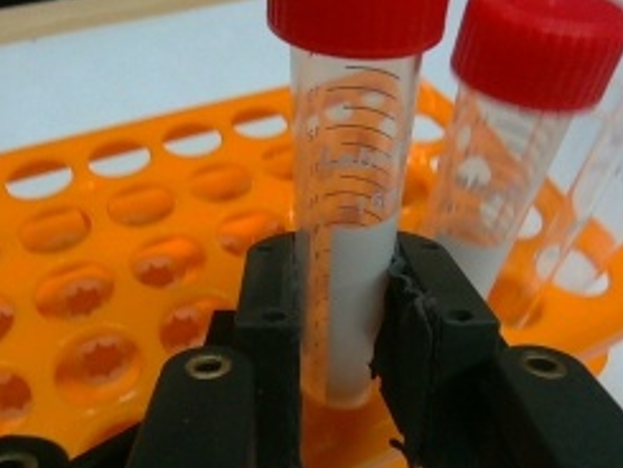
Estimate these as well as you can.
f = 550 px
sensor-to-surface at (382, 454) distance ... 9.8 cm.
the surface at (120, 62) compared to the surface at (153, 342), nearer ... The surface at (153, 342).
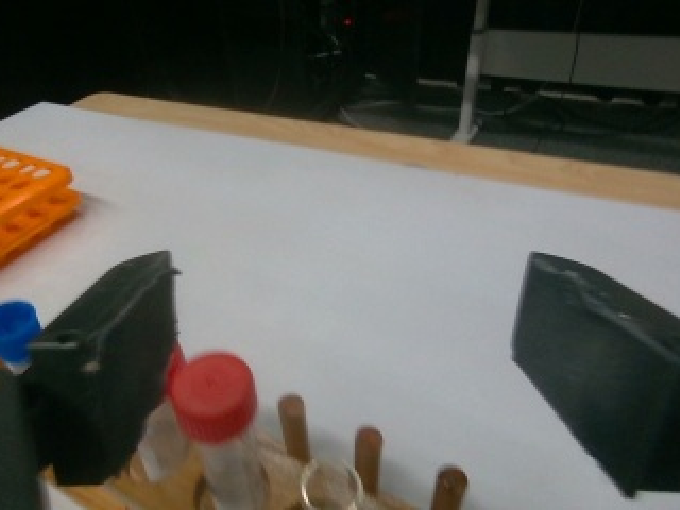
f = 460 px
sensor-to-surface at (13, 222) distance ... 35.4 cm.
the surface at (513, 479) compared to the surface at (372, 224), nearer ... The surface at (513, 479).
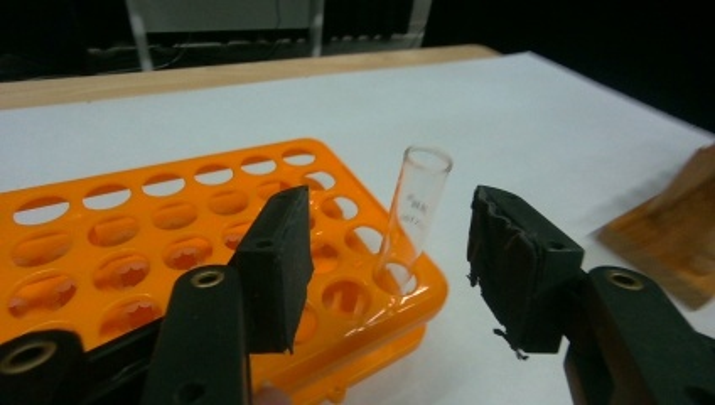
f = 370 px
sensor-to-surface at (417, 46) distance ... 250.0 cm.
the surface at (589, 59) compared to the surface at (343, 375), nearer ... The surface at (343, 375).
